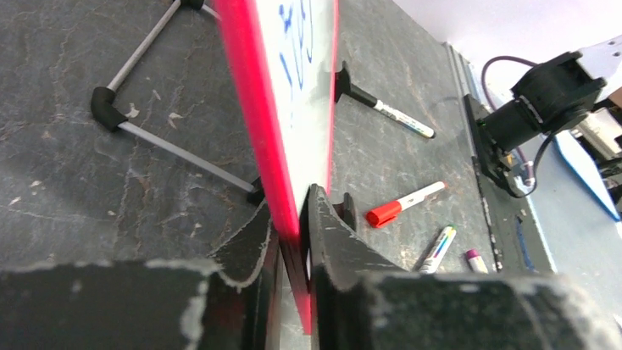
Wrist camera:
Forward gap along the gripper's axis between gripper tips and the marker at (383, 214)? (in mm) 58
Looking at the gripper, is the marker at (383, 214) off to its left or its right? right
